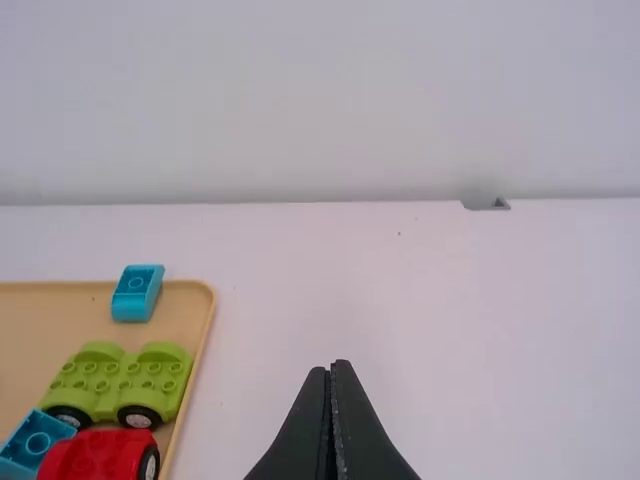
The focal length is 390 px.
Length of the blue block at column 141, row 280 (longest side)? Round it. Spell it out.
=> Six centimetres.
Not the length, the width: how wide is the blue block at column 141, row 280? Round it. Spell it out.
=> Four centimetres.
